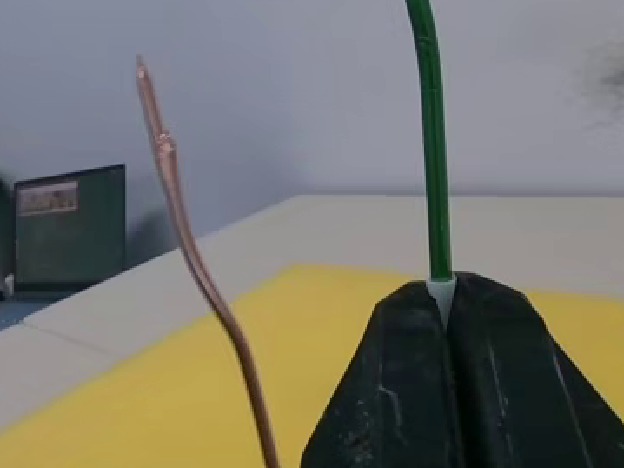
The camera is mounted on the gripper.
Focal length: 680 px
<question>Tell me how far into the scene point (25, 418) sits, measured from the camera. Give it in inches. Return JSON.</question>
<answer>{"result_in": 17.5}</answer>
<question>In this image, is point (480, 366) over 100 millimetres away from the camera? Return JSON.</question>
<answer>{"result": false}</answer>
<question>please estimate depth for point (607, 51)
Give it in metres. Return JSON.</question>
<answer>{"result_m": 0.566}</answer>
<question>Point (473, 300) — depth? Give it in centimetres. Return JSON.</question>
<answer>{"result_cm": 8.5}</answer>
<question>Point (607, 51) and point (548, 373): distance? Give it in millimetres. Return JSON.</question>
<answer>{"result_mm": 577}</answer>
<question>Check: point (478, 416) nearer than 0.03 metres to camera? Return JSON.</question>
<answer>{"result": false}</answer>
